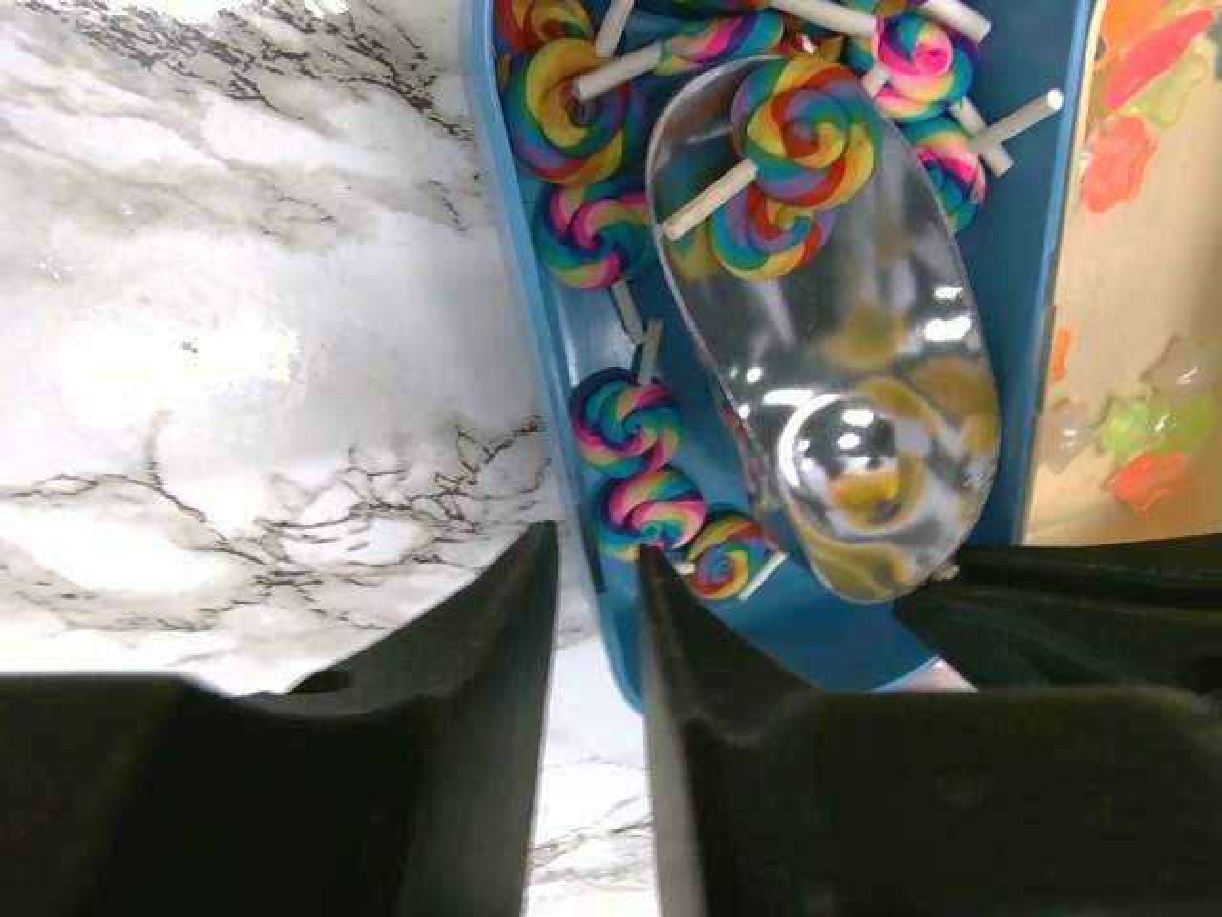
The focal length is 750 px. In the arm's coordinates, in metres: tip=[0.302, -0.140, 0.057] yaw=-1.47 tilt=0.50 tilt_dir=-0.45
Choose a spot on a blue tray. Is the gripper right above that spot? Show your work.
Blue tray: pixel (850, 648)
Spot straight below the gripper: (543, 470)
Gap right in the picture ≈ 0.075 m
Gap up in the picture ≈ -0.049 m
Picture right, in the arm's axes = (cos(yaw), sin(yaw)) = (cos(-1.47), sin(-1.47)) = (0.101, -0.995)
Picture up, in the arm's axes = (-sin(yaw), cos(yaw)) = (0.995, 0.101)
Move = gap right · picture right + gap up · picture up = 0.075 · (0.101, -0.995) + (-0.049) · (0.995, 0.101) = (-0.041, -0.080) m
Target = tip + move = (0.302, -0.140) + (-0.041, -0.080) = (0.261, -0.220) m
Length of the move = √((-0.041)² + (-0.080)²) = 0.090 m
Lined up (within 0.02 m)? 0.090 ≥ 0.02, so no
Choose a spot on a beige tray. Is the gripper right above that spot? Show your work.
Beige tray: pixel (1138, 276)
Spot straight below the gripper: (543, 470)
Gap right in the picture ≈ 0.161 m
Gap up in the picture ≈ 0.041 m
Picture right, in the arm's axes = (cos(yaw), sin(yaw)) = (cos(-1.47), sin(-1.47)) = (0.101, -0.995)
Picture up, in the arm's axes = (-sin(yaw), cos(yaw)) = (0.995, 0.101)
Move = gap right · picture right + gap up · picture up = 0.161 · (0.101, -0.995) + 0.041 · (0.995, 0.101) = (0.057, -0.156) m
Target = tip + move = (0.302, -0.140) + (0.057, -0.156) = (0.359, -0.296) m
Length of the move = √(0.057² + (-0.156)²) = 0.166 m
Lined up (within 0.02 m)? 0.166 ≥ 0.02, so no
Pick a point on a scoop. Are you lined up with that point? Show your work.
Scoop: pixel (850, 373)
Spot straight below the gripper: (543, 470)
Gap right in the picture ≈ 0.052 m
Gap up in the picture ≈ 0.036 m
Picture right, in the arm's axes = (cos(yaw), sin(yaw)) = (cos(-1.47), sin(-1.47)) = (0.101, -0.995)
Picture up, in the arm's axes = (-sin(yaw), cos(yaw)) = (0.995, 0.101)
Move = gap right · picture right + gap up · picture up = 0.052 · (0.101, -0.995) + 0.036 · (0.995, 0.101) = (0.041, -0.048) m
Target = tip + move = (0.302, -0.140) + (0.041, -0.048) = (0.343, -0.188) m
Length of the move = √(0.041² + (-0.048)²) = 0.063 m
Lined up (within 0.02 m)? 0.063 ≥ 0.02, so no
